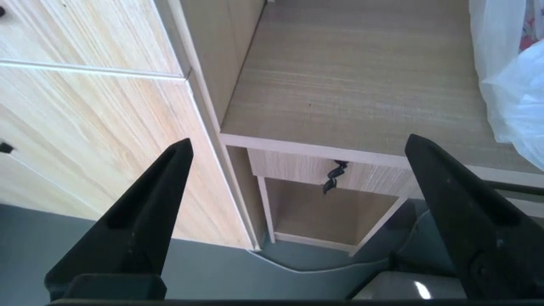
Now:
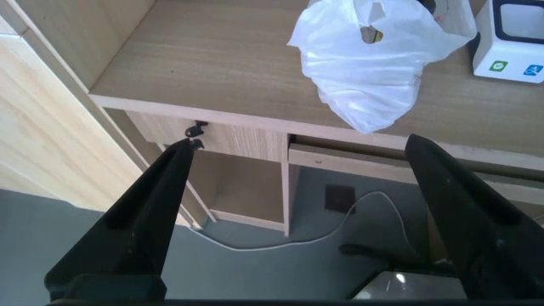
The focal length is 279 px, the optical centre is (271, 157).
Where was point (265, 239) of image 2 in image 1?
[328, 260]
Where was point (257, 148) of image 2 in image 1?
[389, 185]
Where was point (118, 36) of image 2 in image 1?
[238, 63]
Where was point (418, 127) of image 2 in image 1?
out of view
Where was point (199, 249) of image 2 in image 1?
[259, 272]
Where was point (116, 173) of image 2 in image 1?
[205, 209]
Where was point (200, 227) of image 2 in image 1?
[259, 249]
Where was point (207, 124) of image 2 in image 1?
[347, 163]
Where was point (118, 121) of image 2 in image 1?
[233, 158]
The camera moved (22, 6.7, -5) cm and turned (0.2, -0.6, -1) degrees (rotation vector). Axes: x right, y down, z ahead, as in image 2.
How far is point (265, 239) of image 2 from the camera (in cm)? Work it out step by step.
Same point in image 1: (328, 260)
Lens distortion: small
With the camera's turn undone = (328, 260) rotated by (-0.2, 0.6, 1) degrees = (329, 262)
Parallax in x = 329 − 265 = 64 px
Pixels from centre = 329 − 271 = 58 px
Depth = (focal length × move right − pixels from centre × move ahead) / parallax = (279 × 22 − 58 × (-5)) / 64 = (6138 − (-290)) / 64 = 6428 / 64 = 100.4 cm
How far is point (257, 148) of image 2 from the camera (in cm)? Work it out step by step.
Same point in image 1: (389, 185)
Lens distortion: small
With the camera's turn undone = (389, 185) rotated by (-0.2, 0.6, 1) degrees = (392, 188)
Parallax in x = 392 − 257 = 135 px
Pixels from centre = 392 − 271 = 121 px
Depth = (focal length × move right − pixels from centre × move ahead) / parallax = (279 × 22 − 121 × (-5)) / 135 = (6138 − (-605)) / 135 = 6743 / 135 = 49.9 cm
